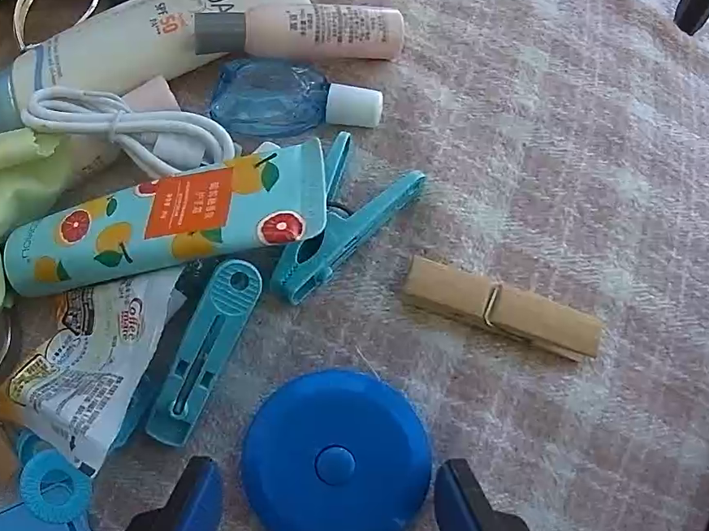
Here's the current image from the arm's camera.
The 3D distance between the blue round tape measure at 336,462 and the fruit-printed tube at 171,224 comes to 75 mm.
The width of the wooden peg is 14 mm.
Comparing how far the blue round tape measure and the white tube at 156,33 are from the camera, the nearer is the blue round tape measure.
